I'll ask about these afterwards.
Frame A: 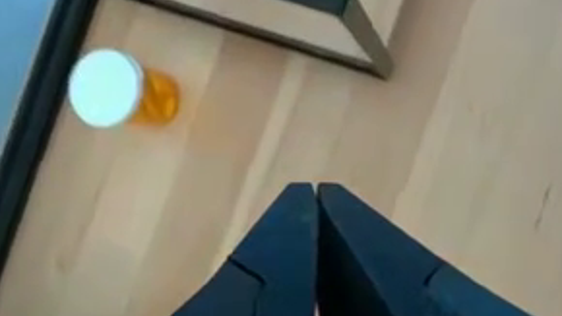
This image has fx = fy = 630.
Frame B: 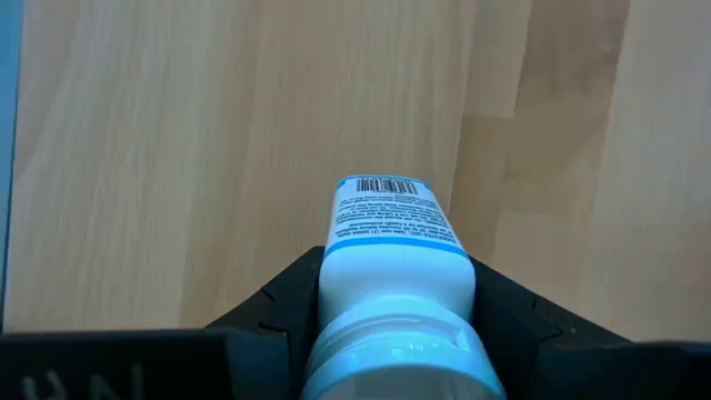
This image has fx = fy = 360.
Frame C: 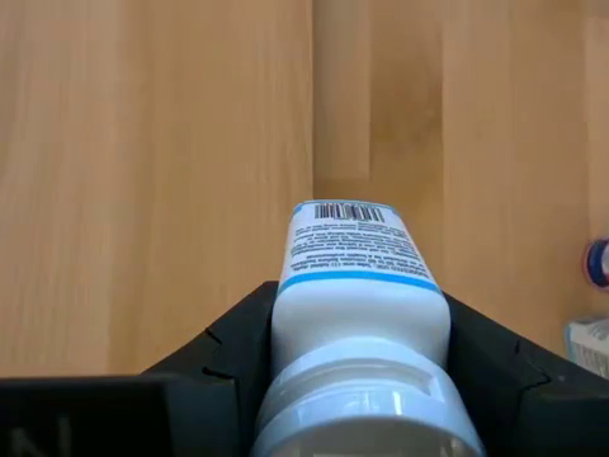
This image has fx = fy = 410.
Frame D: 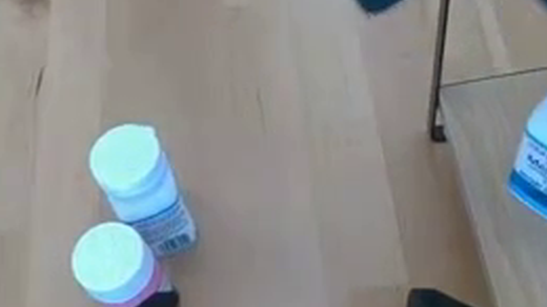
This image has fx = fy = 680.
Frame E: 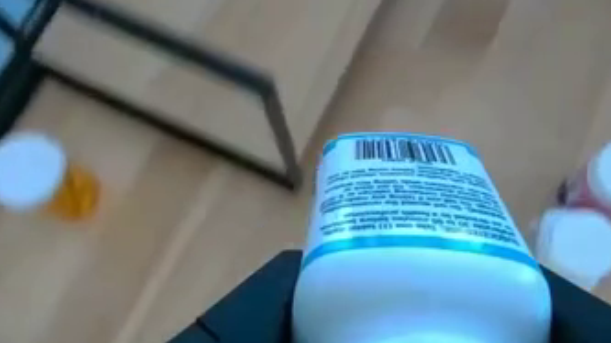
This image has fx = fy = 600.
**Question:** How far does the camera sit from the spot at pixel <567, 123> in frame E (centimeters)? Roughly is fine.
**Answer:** roughly 43cm

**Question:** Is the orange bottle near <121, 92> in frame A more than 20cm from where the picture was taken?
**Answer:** yes

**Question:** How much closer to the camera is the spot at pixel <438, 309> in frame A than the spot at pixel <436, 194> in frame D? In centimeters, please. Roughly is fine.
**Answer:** 34cm

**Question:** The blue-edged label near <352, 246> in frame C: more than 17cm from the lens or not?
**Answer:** no

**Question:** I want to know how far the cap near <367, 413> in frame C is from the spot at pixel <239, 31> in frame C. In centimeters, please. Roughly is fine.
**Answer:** roughly 23cm

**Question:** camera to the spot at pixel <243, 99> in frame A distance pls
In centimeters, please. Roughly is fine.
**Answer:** roughly 40cm

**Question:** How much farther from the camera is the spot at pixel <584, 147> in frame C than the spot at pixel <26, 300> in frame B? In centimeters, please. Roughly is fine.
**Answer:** 9cm

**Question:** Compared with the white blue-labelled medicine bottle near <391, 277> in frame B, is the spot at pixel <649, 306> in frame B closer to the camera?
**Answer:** no

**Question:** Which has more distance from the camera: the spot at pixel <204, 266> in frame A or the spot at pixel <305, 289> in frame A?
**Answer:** the spot at pixel <204, 266> in frame A

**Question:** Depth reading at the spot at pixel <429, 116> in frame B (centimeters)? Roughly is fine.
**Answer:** roughly 15cm

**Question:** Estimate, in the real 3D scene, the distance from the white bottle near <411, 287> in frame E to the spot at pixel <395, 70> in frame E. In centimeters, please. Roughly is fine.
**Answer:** roughly 38cm

